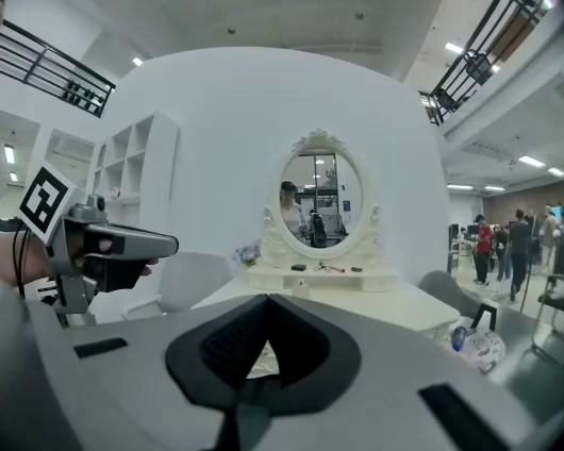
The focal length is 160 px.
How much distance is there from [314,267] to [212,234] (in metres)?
0.653

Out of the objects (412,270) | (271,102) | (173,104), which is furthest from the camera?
(173,104)

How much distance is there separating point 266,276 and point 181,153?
111.4 cm

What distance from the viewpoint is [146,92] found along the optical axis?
1.190 metres

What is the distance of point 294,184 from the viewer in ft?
2.935

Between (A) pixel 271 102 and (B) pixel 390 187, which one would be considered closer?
(B) pixel 390 187

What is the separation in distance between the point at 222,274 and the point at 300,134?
962mm

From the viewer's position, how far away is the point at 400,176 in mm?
791

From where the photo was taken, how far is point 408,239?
0.780 metres

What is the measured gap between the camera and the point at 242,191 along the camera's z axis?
948mm

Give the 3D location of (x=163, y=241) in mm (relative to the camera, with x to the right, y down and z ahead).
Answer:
(-137, 21, 158)

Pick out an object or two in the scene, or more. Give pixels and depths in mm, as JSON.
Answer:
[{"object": "small pale jar", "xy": [299, 287], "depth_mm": 616}]

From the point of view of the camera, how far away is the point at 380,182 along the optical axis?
80.7 centimetres

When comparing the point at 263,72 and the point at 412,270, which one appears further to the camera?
the point at 263,72

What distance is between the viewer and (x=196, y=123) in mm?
1033

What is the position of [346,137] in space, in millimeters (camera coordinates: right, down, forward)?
(383, -505, 839)

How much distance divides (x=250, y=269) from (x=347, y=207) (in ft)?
2.012

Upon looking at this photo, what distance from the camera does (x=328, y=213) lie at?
0.874m
